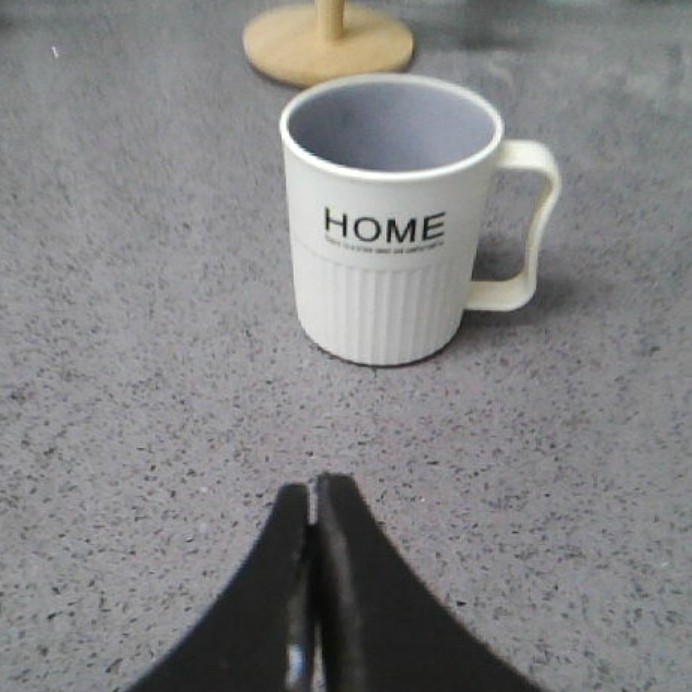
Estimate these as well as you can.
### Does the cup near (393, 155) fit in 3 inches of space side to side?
no

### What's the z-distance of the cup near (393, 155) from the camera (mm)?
approximately 324 millimeters

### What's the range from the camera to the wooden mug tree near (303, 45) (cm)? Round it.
approximately 53 centimeters

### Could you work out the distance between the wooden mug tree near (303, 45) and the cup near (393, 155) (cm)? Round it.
approximately 25 centimeters

